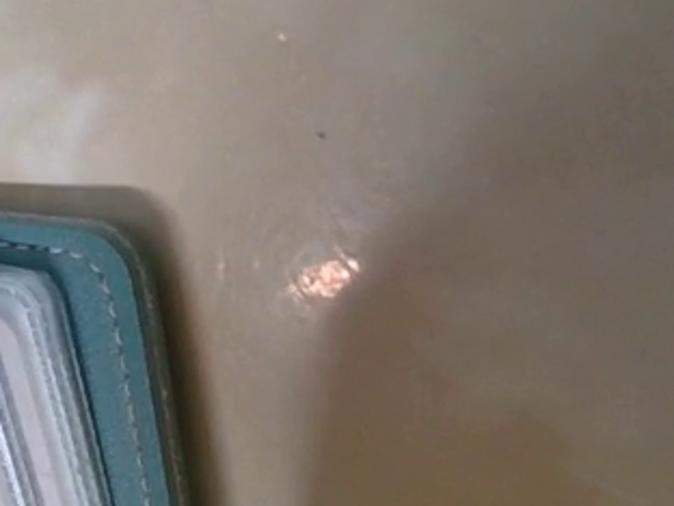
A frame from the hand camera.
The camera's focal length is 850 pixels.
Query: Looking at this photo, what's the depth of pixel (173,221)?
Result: 0.083 meters.
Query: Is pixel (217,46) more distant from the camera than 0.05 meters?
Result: Yes.
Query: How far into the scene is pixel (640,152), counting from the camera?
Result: 0.062 meters.
